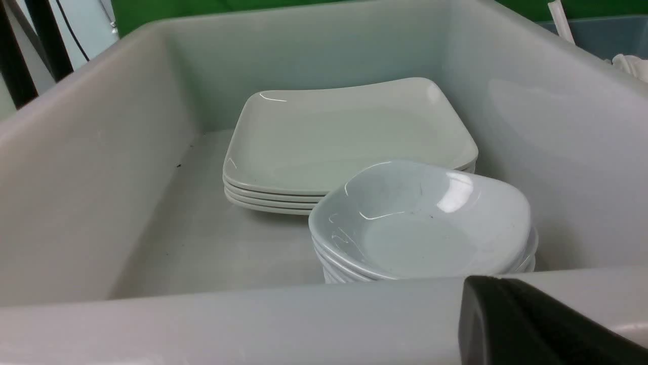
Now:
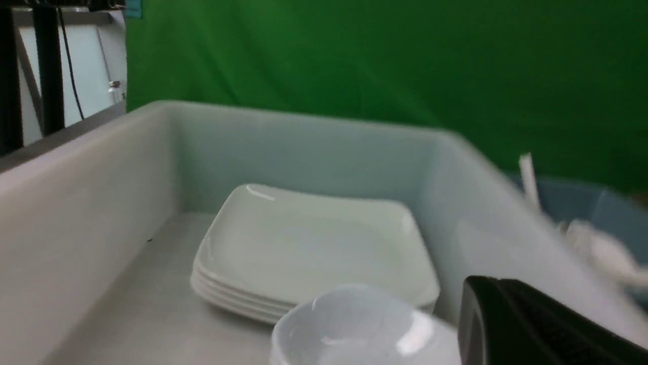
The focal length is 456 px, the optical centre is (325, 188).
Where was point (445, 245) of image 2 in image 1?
[477, 108]
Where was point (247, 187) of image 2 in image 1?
[260, 95]
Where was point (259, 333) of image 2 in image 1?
[304, 226]
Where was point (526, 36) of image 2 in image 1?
out of view
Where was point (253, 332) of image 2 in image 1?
[300, 227]
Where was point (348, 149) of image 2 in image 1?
[357, 30]
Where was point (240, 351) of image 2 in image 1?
[287, 248]
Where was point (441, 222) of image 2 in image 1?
[469, 86]
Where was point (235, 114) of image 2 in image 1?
[230, 19]
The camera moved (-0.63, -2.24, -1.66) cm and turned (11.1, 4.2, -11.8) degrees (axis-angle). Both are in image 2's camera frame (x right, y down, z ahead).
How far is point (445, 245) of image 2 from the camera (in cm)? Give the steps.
Same point in image 1: (477, 108)
Lens distortion: small
With the camera's turn undone = (477, 108) rotated by (-11.1, -4.2, 11.8) degrees = (443, 226)
Disparity in y = 226 - 245 = -19 px
Pixels from centre = 226 - 188 = 38 px
Depth = (focal length × move down - pixels from centre × move ahead) / disparity = (456 × (-2.24) - 38 × (-1.66)) / (-19) = (-1021.44 - (-63.08)) / (-19) = -958.36 / (-19) = 50.4 cm
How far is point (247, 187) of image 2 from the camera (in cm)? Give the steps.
Same point in image 1: (260, 95)
Lens distortion: small
With the camera's turn undone = (260, 95) rotated by (-11.1, -4.2, 11.8) degrees = (239, 169)
Disparity in y = 169 - 187 = -18 px
Pixels from centre = 169 - 188 = -19 px
Depth = (focal length × move down - pixels from centre × move ahead) / disparity = (456 × (-2.24) - (-19) × (-1.66)) / (-18) = (-1021.44 - 31.54) / (-18) = -1052.98 / (-18) = 58.5 cm
